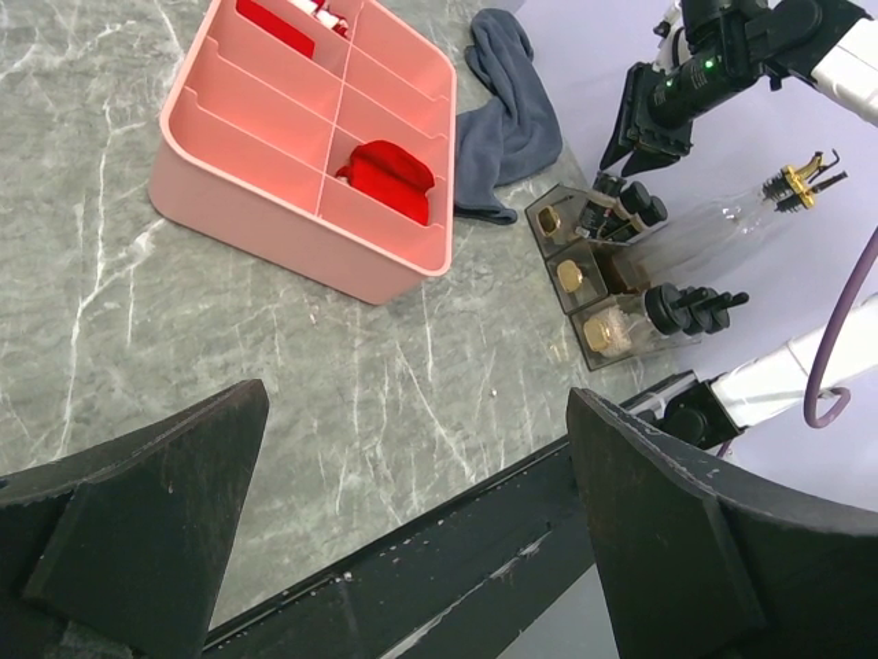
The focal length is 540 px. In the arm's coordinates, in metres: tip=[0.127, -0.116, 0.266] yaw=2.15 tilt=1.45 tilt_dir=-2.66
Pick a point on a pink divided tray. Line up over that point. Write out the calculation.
Pink divided tray: at (264, 120)
Going straight down, the gripper lands at: (157, 526)
Gap right in the picture ~ -0.011 m, ignoring height (the point only appears right of the landing spot because of the viewpoint)
Gap up in the picture ~ 0.323 m
Picture right, in the arm's axes = (cos(yaw), sin(yaw)) = (cos(2.15), sin(2.15)) = (-0.547, 0.837)
Picture up, in the arm's axes = (-sin(yaw), cos(yaw)) = (-0.837, -0.547)
Move = gap right * picture right + gap up * picture up = -0.011 * (-0.547, 0.837) + 0.323 * (-0.837, -0.547) = (-0.264, -0.186) m
New position = tip + move = (0.127, -0.116) + (-0.264, -0.186) = (-0.137, -0.302) m
Distance to move = sqrt((-0.264)**2 + (-0.186)**2) = 0.323 m
Lined up already (within 0.02 m)? 0.323 >= 0.02, so no
